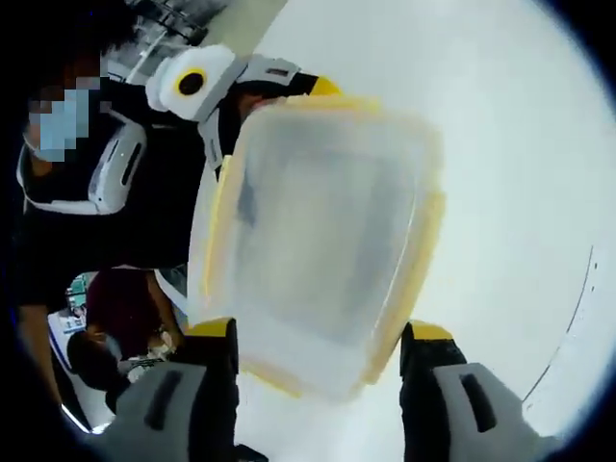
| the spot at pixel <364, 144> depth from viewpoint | 17.7 centimeters. |
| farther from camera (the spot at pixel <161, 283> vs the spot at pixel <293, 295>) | The spot at pixel <161, 283>. |
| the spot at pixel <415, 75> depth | 15.4 centimeters. |
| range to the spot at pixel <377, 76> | 16.9 centimeters. |
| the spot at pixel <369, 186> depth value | 17.7 centimeters. |
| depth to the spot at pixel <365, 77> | 17.3 centimeters. |
